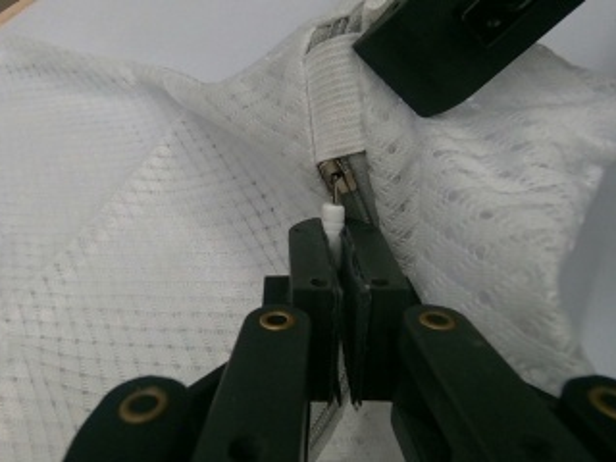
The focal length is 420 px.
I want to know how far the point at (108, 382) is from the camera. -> 0.133 m.
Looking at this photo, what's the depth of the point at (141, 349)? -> 0.138 m.
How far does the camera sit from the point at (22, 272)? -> 0.168 m.
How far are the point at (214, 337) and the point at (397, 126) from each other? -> 0.086 m.
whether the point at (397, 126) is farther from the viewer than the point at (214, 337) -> No.
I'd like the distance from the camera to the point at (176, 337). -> 0.137 m.
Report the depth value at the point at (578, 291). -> 0.124 m.
